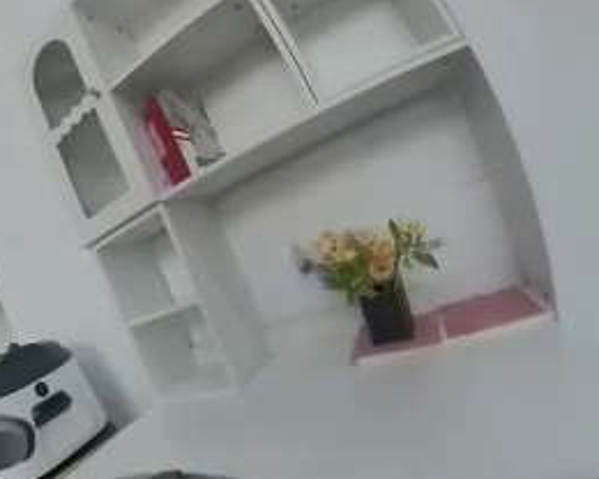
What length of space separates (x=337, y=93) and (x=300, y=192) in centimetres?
32.7

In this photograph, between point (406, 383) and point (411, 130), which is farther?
point (411, 130)

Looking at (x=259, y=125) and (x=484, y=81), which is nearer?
(x=484, y=81)

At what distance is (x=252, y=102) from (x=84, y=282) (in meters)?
0.919

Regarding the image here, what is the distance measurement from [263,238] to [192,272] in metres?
0.263

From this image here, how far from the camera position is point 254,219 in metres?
0.990

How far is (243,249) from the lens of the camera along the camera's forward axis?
1.008 metres

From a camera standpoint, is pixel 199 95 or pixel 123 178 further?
pixel 199 95

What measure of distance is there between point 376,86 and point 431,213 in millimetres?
347

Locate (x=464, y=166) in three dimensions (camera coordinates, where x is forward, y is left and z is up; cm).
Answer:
(84.4, -39.0, 17.5)

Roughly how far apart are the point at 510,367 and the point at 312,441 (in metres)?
0.347

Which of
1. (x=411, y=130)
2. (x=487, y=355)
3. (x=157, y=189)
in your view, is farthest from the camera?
(x=411, y=130)

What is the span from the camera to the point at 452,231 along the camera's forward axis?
86.5 cm

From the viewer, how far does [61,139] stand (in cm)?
81.4

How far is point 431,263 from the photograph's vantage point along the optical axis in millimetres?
673

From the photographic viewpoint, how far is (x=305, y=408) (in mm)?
631

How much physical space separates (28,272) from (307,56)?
4.717ft

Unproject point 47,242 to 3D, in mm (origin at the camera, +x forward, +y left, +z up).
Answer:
(1207, 1033, 22)

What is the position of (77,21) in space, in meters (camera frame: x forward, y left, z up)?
(0.752, 0.536, 0.613)

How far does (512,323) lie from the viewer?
25.73 inches

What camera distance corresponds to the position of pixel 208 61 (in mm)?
888

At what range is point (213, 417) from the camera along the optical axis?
0.695m

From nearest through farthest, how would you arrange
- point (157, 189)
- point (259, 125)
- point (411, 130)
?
point (157, 189) < point (411, 130) < point (259, 125)
